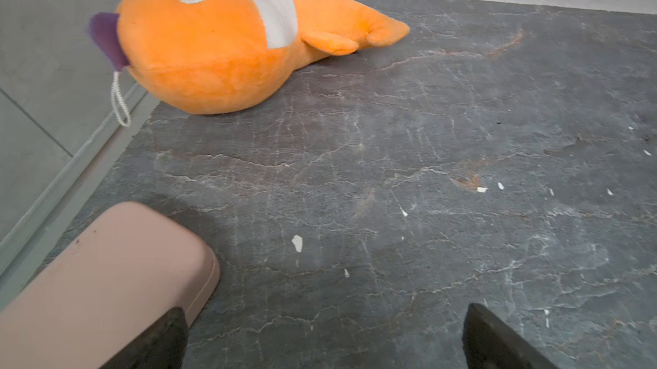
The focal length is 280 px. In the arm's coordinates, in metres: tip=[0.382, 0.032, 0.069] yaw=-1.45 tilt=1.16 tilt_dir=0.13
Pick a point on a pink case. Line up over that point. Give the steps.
Pink case: at (79, 298)
Going straight down, the gripper lands at: (326, 353)
Offset right in the picture ≈ -0.113 m
Offset up in the picture ≈ 0.016 m
Picture right, in the arm's axes = (cos(yaw), sin(yaw)) = (cos(-1.45), sin(-1.45)) = (0.121, -0.993)
Picture up, in the arm's axes = (-sin(yaw), cos(yaw)) = (0.993, 0.121)
Move = offset right × picture right + offset up × picture up = -0.113 × (0.121, -0.993) + 0.016 × (0.993, 0.121) = (0.002, 0.114) m
Goal = tip + move = (0.382, 0.032) + (0.002, 0.114) = (0.384, 0.146) m
Distance to move = √(0.002² + 0.114²) = 0.114 m
Lined up before the move (within 0.02 m)? 0.114 ≥ 0.02, so no
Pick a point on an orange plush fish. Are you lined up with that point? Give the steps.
Orange plush fish: at (221, 42)
Going straight down, the gripper lands at: (326, 353)
Offset right in the picture ≈ -0.065 m
Offset up in the picture ≈ 0.141 m
Picture right, in the arm's axes = (cos(yaw), sin(yaw)) = (cos(-1.45), sin(-1.45)) = (0.121, -0.993)
Picture up, in the arm's axes = (-sin(yaw), cos(yaw)) = (0.993, 0.121)
Move = offset right × picture right + offset up × picture up = -0.065 × (0.121, -0.993) + 0.141 × (0.993, 0.121) = (0.132, 0.082) m
Goal = tip + move = (0.382, 0.032) + (0.132, 0.082) = (0.514, 0.114) m
Distance to move = √(0.132² + 0.082²) = 0.155 m
Lined up (within 0.02 m)? 0.155 ≥ 0.02, so no
